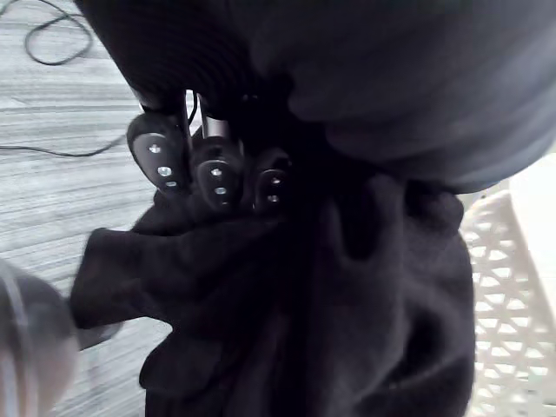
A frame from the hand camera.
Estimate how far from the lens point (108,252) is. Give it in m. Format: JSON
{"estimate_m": 0.090}
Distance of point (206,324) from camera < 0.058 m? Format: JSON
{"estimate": false}
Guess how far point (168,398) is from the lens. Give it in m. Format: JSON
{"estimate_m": 0.077}
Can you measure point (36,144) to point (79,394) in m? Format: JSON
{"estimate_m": 0.546}
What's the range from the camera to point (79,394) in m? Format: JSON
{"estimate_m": 0.510}
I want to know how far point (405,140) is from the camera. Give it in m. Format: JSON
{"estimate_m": 0.064}
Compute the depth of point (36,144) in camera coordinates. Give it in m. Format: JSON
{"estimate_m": 0.592}
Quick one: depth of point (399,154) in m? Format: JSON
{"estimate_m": 0.068}
